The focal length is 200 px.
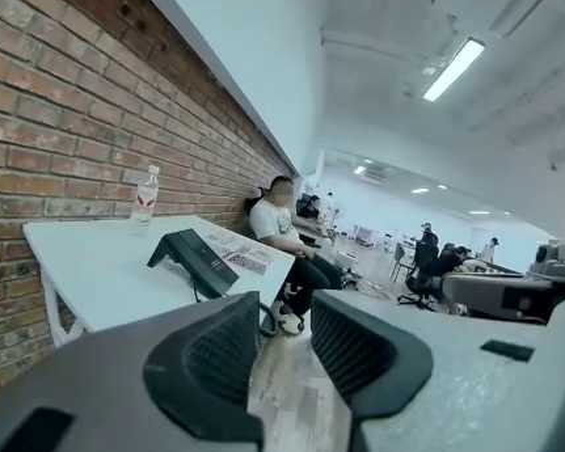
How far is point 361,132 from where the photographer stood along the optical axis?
3082 millimetres

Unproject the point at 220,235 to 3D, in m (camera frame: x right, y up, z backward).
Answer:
(-0.249, -0.040, -0.790)

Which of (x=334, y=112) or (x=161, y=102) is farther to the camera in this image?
(x=334, y=112)

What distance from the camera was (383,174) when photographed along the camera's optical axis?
432.0 cm

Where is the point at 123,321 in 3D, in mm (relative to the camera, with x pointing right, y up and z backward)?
(-260, -166, -269)

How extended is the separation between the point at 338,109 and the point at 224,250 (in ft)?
11.292

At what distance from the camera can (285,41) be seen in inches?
36.86

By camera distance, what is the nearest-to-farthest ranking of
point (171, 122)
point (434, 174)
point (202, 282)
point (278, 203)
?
point (202, 282) < point (171, 122) < point (278, 203) < point (434, 174)

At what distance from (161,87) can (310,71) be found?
1725 millimetres

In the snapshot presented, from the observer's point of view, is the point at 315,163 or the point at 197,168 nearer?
the point at 197,168

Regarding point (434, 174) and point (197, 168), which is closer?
point (197, 168)

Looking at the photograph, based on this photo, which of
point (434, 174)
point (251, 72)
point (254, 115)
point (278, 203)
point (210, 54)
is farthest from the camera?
point (434, 174)

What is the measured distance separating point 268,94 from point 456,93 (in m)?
2.986

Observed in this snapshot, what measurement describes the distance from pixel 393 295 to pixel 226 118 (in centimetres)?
360.6

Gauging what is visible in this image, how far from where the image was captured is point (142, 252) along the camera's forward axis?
49.4 centimetres

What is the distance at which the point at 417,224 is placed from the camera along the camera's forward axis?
14.300ft

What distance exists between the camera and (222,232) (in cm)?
82.6

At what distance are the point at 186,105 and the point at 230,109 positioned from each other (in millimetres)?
354

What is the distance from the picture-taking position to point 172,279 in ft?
1.452

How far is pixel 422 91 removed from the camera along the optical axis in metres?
2.013

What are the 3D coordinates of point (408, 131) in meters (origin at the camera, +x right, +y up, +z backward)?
(2.207, 1.591, -2.843)

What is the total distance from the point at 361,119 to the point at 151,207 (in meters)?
3.539

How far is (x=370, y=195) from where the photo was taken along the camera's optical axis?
452.5 centimetres
